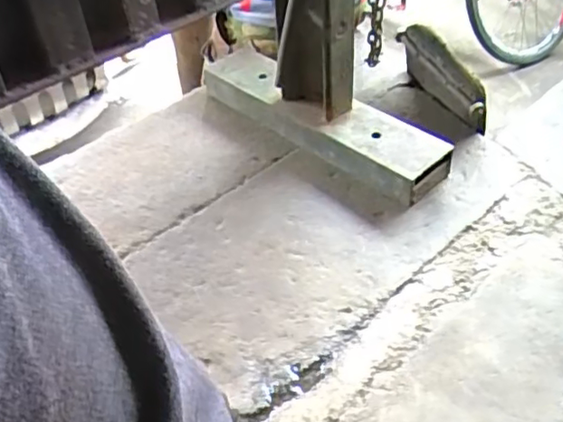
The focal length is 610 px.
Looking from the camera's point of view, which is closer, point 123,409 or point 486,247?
point 123,409

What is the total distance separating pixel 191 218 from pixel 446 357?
512 millimetres

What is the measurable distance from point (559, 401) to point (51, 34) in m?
0.756

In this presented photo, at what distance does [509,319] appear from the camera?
0.877 m

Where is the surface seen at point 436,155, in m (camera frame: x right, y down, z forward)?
(0.270, -0.096, 1.055)

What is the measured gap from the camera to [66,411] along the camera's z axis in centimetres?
17.6

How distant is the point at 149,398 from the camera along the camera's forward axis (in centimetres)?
20.9

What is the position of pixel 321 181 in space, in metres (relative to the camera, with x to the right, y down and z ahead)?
(0.075, -0.055, 1.134)

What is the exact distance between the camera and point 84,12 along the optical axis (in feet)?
2.318

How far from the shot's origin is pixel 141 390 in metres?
0.210

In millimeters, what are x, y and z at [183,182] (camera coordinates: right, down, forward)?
(-187, -54, 1180)

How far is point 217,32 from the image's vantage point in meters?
1.622

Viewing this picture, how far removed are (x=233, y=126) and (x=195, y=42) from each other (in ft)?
2.094

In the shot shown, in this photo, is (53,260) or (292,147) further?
(292,147)

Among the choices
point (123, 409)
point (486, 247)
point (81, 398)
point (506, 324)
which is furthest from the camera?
point (486, 247)

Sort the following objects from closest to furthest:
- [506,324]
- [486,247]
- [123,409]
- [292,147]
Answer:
[123,409] < [506,324] < [486,247] < [292,147]

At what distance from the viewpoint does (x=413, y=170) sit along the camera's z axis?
1.031 m

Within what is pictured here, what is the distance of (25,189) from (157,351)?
6.8 cm

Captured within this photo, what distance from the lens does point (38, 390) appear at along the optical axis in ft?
0.543

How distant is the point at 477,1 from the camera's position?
266.5cm

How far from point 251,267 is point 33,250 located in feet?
2.751

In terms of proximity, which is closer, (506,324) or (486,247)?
(506,324)

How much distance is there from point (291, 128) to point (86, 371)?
1058 mm
